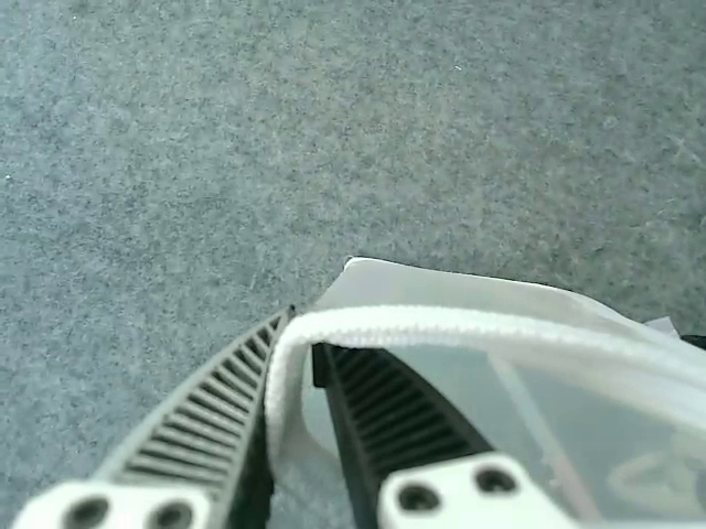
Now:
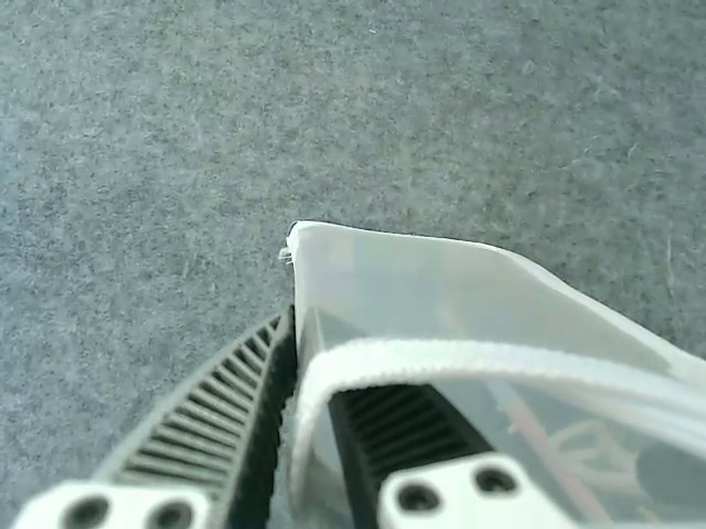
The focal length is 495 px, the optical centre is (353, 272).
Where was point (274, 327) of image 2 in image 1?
on the gripper
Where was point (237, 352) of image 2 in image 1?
on the gripper
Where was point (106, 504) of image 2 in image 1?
on the gripper
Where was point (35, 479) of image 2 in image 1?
[91, 466]
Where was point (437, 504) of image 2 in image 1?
on the gripper
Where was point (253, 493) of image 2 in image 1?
on the gripper
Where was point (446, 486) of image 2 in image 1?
on the gripper
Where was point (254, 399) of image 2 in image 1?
on the gripper
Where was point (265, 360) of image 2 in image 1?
on the gripper
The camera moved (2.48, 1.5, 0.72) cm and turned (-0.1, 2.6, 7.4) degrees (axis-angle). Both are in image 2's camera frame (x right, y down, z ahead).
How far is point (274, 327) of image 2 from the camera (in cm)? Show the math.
In image 1: it moves with the camera, so can't triangulate
Depth by eye ≈ 13.2 cm
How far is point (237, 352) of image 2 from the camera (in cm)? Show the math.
In image 1: it moves with the camera, so can't triangulate
Depth by eye ≈ 11.8 cm
